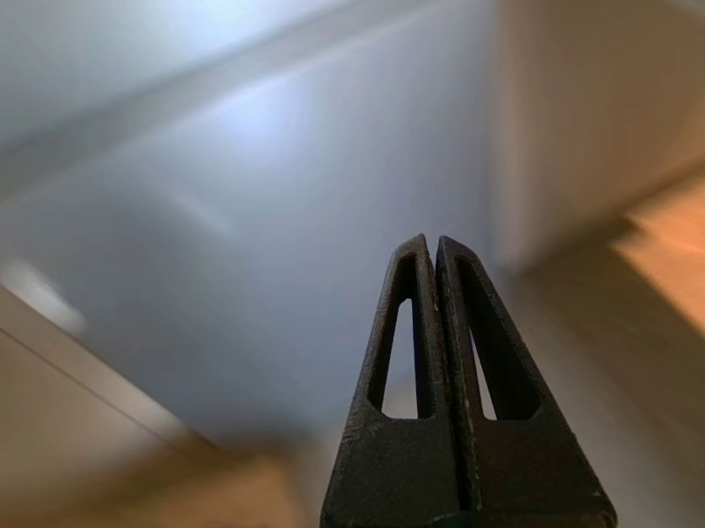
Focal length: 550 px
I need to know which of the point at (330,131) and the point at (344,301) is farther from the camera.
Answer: The point at (344,301).
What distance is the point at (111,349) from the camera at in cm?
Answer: Around 73.4 centimetres.
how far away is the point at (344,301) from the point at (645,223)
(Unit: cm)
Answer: The distance is about 79.7 centimetres.
